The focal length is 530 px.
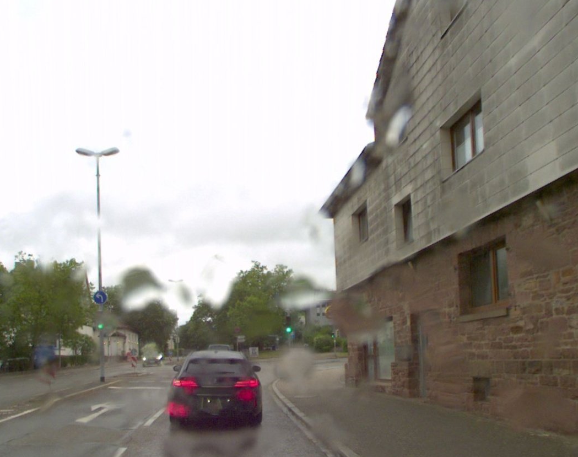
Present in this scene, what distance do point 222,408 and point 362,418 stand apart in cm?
288

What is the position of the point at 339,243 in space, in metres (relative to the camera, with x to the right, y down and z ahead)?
(1.61, 0.60, 19.03)

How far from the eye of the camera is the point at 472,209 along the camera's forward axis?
1025 cm

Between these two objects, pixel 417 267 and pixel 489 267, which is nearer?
pixel 489 267

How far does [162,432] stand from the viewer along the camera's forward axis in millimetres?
9139

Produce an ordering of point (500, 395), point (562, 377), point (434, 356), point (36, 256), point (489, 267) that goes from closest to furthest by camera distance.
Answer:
point (562, 377) < point (500, 395) < point (489, 267) < point (434, 356) < point (36, 256)

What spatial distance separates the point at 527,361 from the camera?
8.54 metres

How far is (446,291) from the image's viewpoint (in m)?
11.7

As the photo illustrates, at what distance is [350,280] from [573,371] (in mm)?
10110

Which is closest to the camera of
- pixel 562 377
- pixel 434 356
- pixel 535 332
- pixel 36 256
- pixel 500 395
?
pixel 562 377

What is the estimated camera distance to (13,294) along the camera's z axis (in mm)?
46004

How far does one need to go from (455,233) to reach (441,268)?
2.89 feet

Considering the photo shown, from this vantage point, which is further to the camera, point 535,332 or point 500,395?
point 500,395

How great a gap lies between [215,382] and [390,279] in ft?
22.2

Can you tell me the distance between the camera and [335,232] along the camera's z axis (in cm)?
1962

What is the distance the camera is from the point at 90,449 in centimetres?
744

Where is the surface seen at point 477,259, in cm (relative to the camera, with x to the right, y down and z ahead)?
(358, 68, 1106)

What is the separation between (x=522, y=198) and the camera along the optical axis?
9.25 meters

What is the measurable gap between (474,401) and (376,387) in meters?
5.45

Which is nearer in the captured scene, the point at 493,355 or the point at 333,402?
the point at 493,355

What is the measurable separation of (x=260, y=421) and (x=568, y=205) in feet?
19.3

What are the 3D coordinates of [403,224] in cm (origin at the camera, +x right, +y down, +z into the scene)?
(271, -1, 1392)

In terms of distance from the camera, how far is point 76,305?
46.1m
